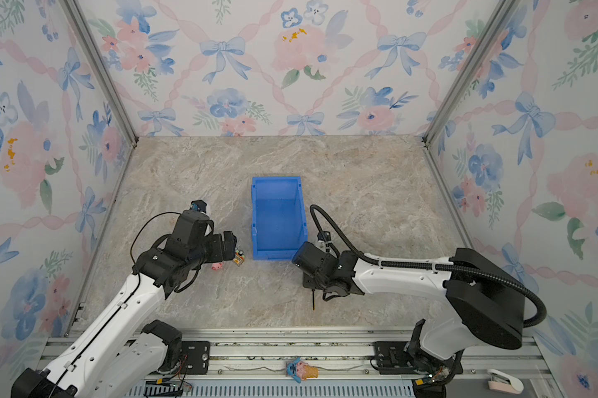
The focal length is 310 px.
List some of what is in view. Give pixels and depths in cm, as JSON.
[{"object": "blue plastic bin", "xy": [279, 225], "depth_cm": 99.6}, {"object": "small colourful cube toy", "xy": [239, 258], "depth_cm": 89.3}, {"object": "ice cream cone toy", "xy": [299, 370], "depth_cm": 71.3}, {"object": "aluminium base rail", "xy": [313, 364], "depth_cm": 74.8}]
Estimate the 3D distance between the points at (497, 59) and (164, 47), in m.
1.00
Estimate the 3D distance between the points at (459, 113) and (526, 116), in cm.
28.2
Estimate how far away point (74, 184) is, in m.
0.89
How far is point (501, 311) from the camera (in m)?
0.45
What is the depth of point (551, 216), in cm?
73.2
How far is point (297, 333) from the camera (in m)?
0.82
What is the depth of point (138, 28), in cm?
91.8
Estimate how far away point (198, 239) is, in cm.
62.3
